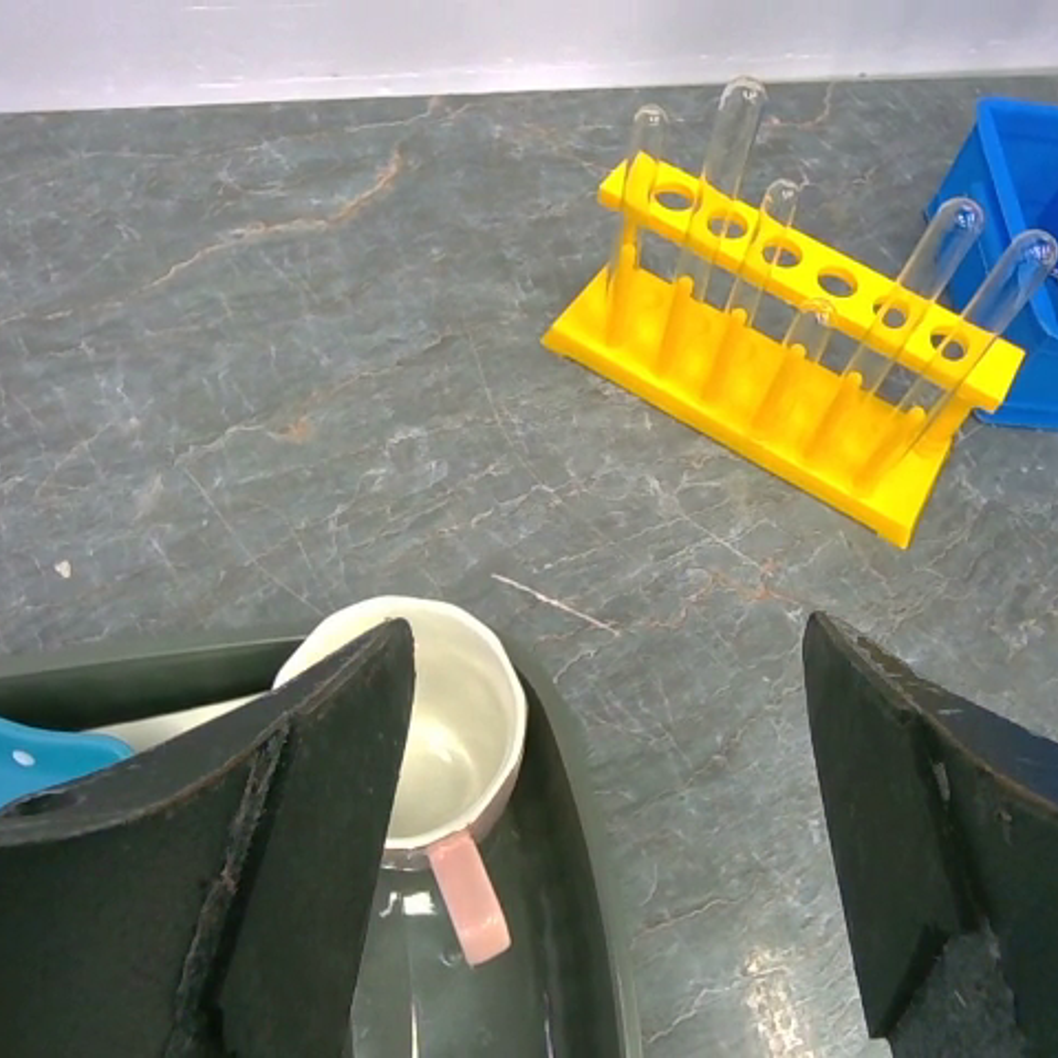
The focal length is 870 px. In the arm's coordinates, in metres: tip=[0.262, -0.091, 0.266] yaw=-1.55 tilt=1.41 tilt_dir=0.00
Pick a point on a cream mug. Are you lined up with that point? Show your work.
Cream mug: at (461, 761)
Spot straight below the gripper: (539, 874)
Offset right in the image ≈ -0.031 m
Offset up in the image ≈ 0.020 m
Image right, in the arm's axes = (cos(yaw), sin(yaw)) = (cos(-1.55), sin(-1.55)) = (0.021, -1.000)
Image up, in the arm's axes = (-sin(yaw), cos(yaw)) = (1.000, 0.021)
Move = offset right × image right + offset up × image up = -0.031 × (0.021, -1.000) + 0.020 × (1.000, 0.021) = (0.019, 0.031) m
New position = tip + move = (0.262, -0.091) + (0.019, 0.031) = (0.281, -0.060) m
Distance to move = √(0.019² + 0.031²) = 0.036 m
Lined up (within 0.02 m)? 0.036 ≥ 0.02, so no
